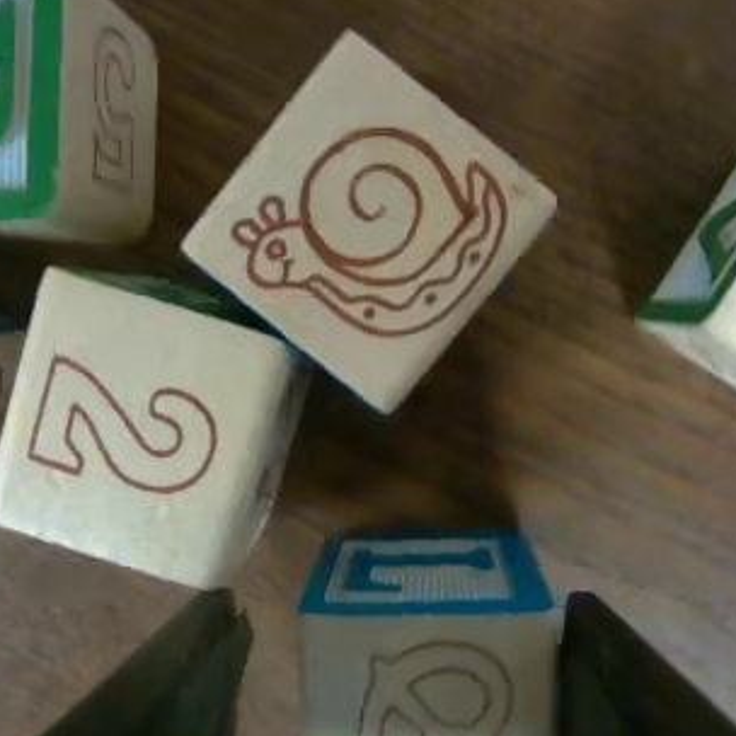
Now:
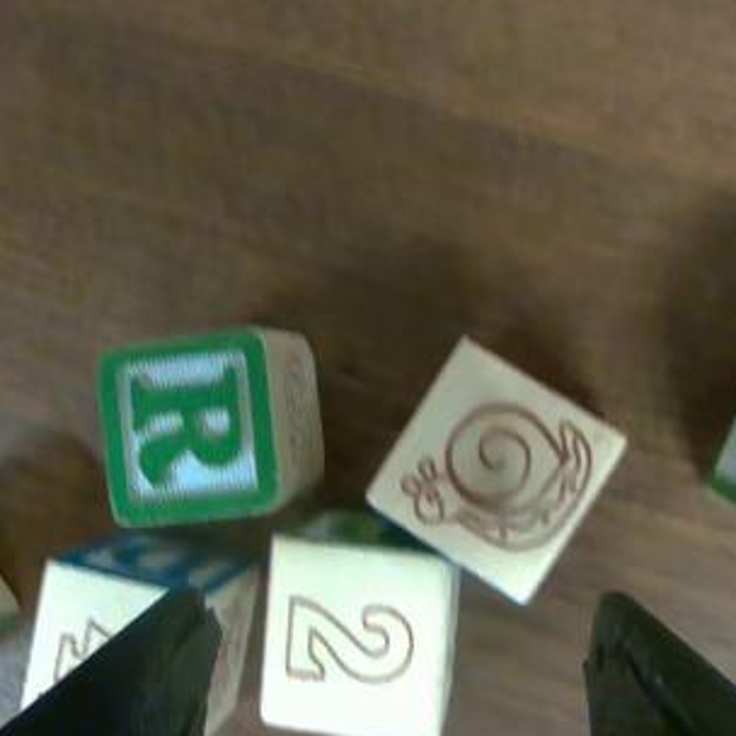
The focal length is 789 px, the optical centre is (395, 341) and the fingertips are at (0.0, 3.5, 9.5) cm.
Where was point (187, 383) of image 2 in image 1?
out of view
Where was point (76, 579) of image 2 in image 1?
out of view
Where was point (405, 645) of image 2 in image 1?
[204, 447]
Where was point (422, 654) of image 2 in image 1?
[223, 461]
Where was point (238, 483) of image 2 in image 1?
out of view
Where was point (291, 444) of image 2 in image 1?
[94, 150]
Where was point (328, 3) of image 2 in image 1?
out of view
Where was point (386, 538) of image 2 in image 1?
[208, 307]
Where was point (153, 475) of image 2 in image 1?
out of view
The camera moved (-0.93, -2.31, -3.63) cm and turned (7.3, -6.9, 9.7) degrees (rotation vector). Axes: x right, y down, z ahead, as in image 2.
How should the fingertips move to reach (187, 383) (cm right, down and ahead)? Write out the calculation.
In image 1: out of view, so can't triangulate
Depth by eye ≈ 13.0 cm
Right of the camera = (x - centre x) · depth / focal length = (187 - 395) · 13.0 / 789 = -3.4 cm
Down from the camera = (y - centre y) · depth / focal length = (383 - 341) · 13.0 / 789 = 0.7 cm
Offset = (right, down, depth) - fingertips = (-3.4, 0.7, 13.0) - (0.0, 3.5, 9.5) = (-3.4, -2.8, 3.5) cm
If I closed now, would that point be between the fingertips? no
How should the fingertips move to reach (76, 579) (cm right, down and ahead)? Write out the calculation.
In image 1: out of view, so can't triangulate
Depth by eye ≈ 13.2 cm
Right of the camera = (x - centre x) · depth / focal length = (76 - 395) · 13.2 / 789 = -5.3 cm
Down from the camera = (y - centre y) · depth / focal length = (579 - 341) · 13.2 / 789 = 4.0 cm
Offset = (right, down, depth) - fingertips = (-5.3, 4.0, 13.2) - (0.0, 3.5, 9.5) = (-5.3, 0.5, 3.7) cm
If I closed now, would that point be between the fingertips? no
